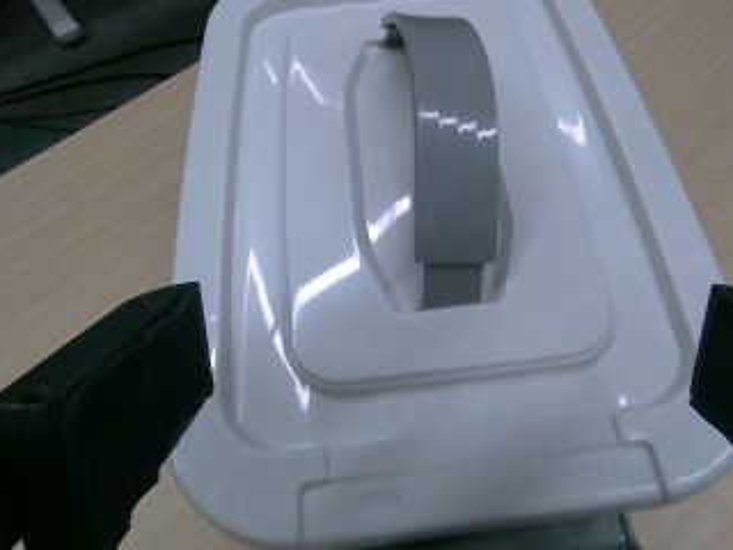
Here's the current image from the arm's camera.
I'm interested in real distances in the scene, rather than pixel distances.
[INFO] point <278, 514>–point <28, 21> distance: 1.900 m.
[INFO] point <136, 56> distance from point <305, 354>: 1.555 m.
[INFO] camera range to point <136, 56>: 1.431 m.
